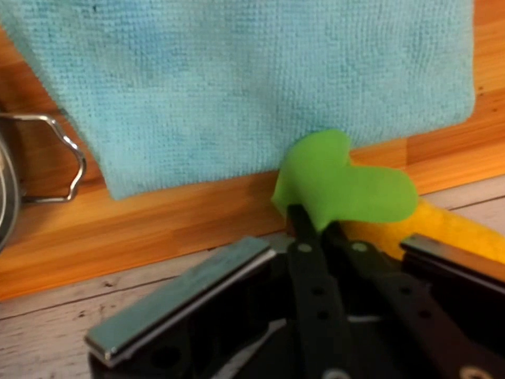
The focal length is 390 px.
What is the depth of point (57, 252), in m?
0.183
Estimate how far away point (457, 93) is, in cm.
15.4
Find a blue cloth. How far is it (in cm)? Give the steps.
Position in the image: (192, 83)
Opposite edges: (53, 99), (473, 99)
Span in pixels = 473 − 53 = 420 px
Real span ≈ 16.1 cm
Depth = focal length × real span / span in pixels = 390 × 16.1 / 420 = 15.0 cm
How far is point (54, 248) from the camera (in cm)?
18.1
